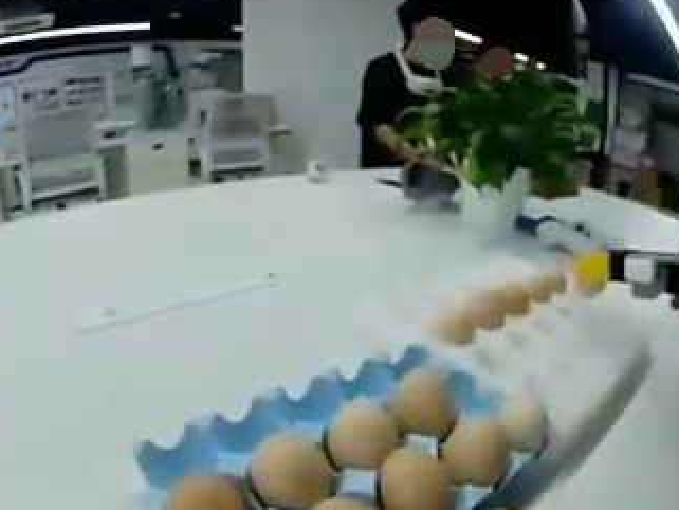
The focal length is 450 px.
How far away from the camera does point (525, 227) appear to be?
2.907 ft

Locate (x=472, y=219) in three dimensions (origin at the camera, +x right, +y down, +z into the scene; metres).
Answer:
(0.273, -0.077, 0.893)

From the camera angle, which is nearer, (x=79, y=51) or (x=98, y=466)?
(x=98, y=466)

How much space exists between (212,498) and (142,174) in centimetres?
255.8

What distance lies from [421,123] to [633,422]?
68.3cm

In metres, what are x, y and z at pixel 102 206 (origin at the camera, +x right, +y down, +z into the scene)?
(-0.515, -0.120, 0.892)

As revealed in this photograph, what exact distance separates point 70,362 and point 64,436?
103 millimetres

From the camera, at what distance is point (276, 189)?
105.3cm

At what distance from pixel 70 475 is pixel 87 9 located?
6.72 m

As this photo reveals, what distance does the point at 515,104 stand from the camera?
0.74 meters

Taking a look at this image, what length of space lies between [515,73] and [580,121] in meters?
0.19

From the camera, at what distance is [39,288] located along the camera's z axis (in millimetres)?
482

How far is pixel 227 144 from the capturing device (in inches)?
107.85

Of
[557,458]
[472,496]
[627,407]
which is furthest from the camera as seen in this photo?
[627,407]

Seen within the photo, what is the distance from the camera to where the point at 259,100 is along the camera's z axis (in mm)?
2834

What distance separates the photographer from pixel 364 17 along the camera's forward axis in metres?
3.16

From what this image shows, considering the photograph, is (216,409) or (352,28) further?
(352,28)

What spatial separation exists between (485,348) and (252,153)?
8.921 ft

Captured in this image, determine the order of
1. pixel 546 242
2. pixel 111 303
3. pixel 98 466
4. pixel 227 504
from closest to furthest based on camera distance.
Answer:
pixel 227 504, pixel 98 466, pixel 111 303, pixel 546 242

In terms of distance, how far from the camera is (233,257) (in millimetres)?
610

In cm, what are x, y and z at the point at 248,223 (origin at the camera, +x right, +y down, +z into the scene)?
(-15.8, -5.7, 78.0)

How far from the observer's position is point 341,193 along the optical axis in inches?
41.53
